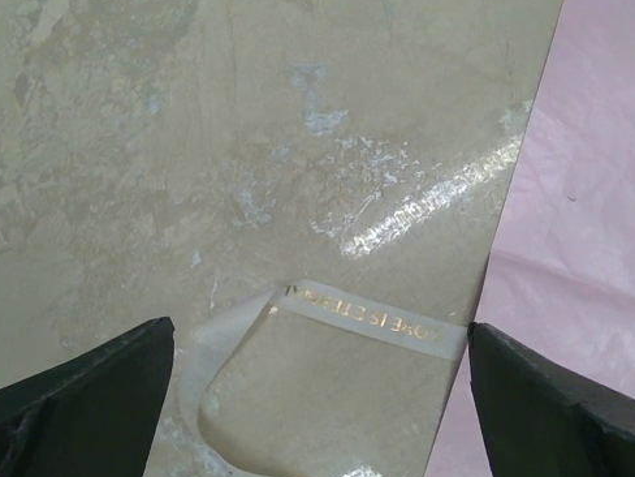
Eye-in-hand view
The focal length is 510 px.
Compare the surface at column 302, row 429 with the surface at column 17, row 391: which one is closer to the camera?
The surface at column 17, row 391
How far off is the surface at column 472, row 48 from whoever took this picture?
Around 14.8 inches
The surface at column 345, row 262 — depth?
Around 14.1 inches
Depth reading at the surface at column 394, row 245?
Around 14.1 inches
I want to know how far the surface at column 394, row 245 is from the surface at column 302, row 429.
Around 5.6 inches
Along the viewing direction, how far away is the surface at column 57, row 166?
Around 14.8 inches
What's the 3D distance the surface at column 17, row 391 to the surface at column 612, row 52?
Around 16.8 inches
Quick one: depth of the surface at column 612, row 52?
Around 14.6 inches
